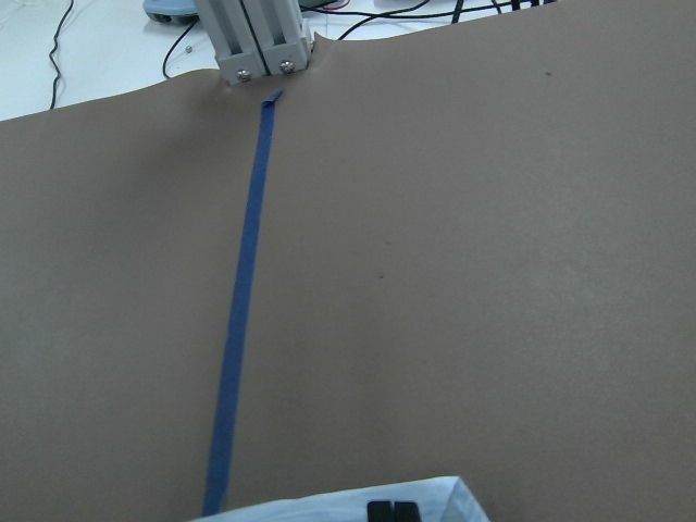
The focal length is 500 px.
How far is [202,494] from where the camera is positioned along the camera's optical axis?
20.9 centimetres

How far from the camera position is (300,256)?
27.3cm

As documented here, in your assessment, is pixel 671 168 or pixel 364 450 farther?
pixel 671 168

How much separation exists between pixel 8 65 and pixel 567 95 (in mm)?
814

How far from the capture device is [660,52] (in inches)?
12.02

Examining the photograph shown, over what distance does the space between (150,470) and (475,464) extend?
0.139 m

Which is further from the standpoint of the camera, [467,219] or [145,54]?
[145,54]

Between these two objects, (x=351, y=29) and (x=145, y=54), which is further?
(x=145, y=54)

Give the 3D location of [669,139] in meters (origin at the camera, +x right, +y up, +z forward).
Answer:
(0.169, 0.063, 0.265)

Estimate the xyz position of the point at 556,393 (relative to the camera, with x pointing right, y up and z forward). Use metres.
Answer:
(0.083, -0.054, 0.202)

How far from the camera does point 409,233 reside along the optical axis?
266mm

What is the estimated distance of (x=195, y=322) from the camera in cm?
26.2

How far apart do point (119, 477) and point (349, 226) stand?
163 mm

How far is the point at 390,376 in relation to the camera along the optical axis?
0.221 m

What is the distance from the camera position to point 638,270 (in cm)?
22.5

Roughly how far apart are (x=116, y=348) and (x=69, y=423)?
41mm

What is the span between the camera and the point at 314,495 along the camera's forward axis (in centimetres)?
19.9

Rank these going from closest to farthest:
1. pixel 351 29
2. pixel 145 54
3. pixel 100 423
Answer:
pixel 100 423 < pixel 351 29 < pixel 145 54

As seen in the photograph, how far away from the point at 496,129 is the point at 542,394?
0.530 feet

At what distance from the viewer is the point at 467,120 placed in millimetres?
308

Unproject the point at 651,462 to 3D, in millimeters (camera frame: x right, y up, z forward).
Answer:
(109, -73, 180)

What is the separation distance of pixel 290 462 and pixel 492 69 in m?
0.270

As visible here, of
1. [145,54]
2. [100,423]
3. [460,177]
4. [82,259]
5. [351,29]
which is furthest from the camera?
[145,54]
